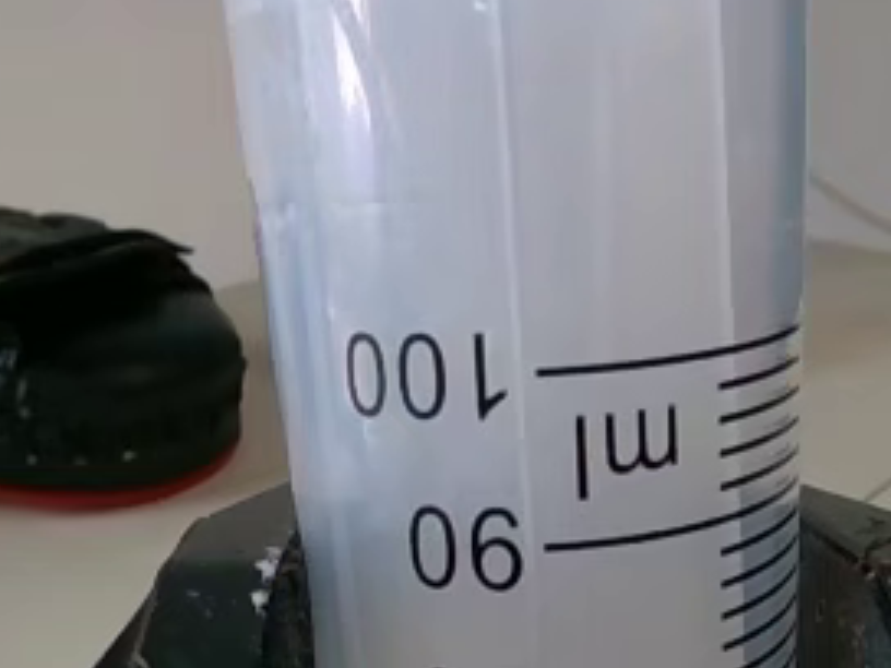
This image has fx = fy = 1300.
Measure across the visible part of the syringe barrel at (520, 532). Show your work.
True size ≈ 3.0 cm
Endpoints: (306, 532), (794, 532)
Apparent size = 794 − 306 = 488 px
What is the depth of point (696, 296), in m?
0.07
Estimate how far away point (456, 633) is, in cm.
7.5
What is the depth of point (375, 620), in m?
0.08
